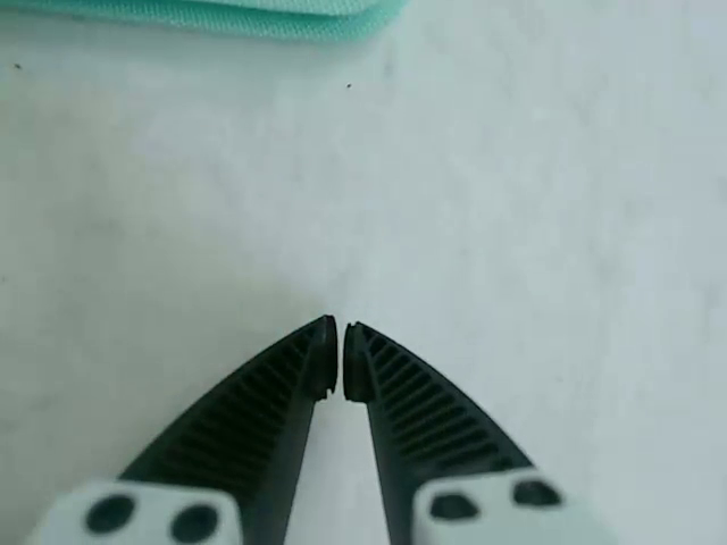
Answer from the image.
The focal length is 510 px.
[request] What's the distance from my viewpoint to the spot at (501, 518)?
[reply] The spot at (501, 518) sits about 74 mm away.
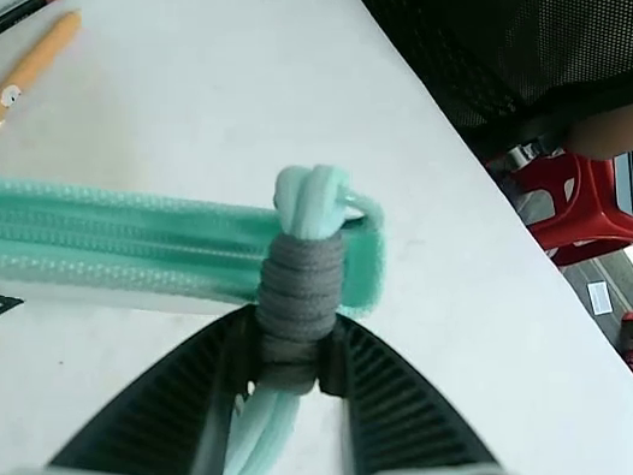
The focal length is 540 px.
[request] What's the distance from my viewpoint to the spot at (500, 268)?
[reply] The spot at (500, 268) sits about 481 mm away.
